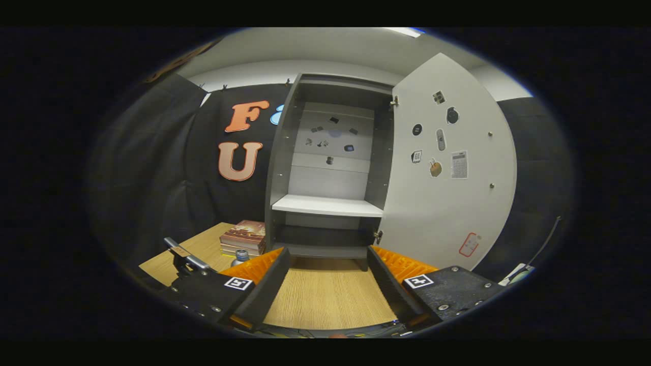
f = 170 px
Prompt: Which is the more faraway one, pixel column 216, row 132 or the cabinet seen at column 325, row 206?
Response: Pixel column 216, row 132.

Prompt: What's the distance from my viewpoint to pixel column 373, row 185? Roughly is fine.
Response: 272 millimeters.

Prompt: From the camera, how far is pixel column 304, row 227? Roughly is fine.
Response: 300 millimeters.

Prompt: distance camera pixel column 335, row 207
Roughly is fine.
Response: 223 millimeters.

Prompt: Identify whichever of pixel column 375, row 199 and pixel column 220, row 207 lies farther from the camera.
Response: Pixel column 220, row 207.

Prompt: How far is it from pixel column 304, row 227 over to the cabinet seen at column 325, row 206? Roughly is fine.
Response: 99 millimeters.

Prompt: Estimate how far from the lens pixel column 293, row 167 is. Roughly is fine.
Response: 292 millimeters.

